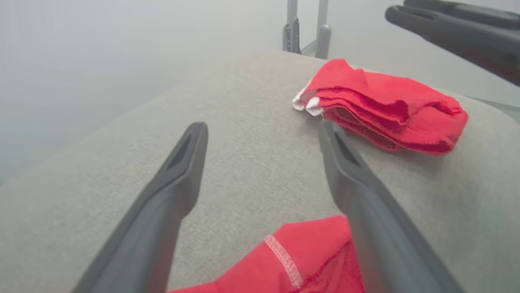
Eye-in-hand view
What distance is the red cloth at pixel (385, 107) from the camera at, in cm?
Answer:
~26.9 cm
